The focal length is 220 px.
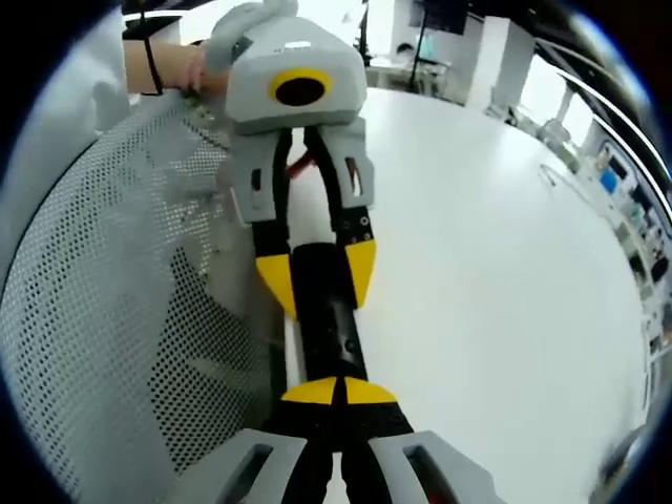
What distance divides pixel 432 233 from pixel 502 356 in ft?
0.46

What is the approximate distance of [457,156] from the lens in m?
0.31

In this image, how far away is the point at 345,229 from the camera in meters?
0.14

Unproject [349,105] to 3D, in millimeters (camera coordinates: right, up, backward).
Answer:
(6, 86, -92)

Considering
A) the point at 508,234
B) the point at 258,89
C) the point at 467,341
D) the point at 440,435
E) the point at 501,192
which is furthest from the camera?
the point at 501,192

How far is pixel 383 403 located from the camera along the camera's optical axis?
77 millimetres

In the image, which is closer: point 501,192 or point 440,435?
point 440,435

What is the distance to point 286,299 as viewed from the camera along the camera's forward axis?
0.473 ft

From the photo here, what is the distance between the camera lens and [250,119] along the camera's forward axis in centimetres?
8.9

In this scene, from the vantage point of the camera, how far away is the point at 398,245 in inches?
7.87

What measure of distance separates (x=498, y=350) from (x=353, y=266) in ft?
0.49

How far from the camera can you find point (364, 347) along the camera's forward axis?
15.2 centimetres

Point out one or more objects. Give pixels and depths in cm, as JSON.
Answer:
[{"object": "white table", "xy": [504, 273], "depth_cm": 18.8}, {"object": "remote control", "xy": [331, 315], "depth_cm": 14.5}]

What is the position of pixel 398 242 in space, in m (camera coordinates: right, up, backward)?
(0.057, 0.027, -0.202)

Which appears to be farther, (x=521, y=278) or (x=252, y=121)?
(x=521, y=278)

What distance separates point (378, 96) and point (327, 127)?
1.916ft

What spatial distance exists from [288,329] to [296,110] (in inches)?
5.51

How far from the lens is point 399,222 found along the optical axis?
215 millimetres
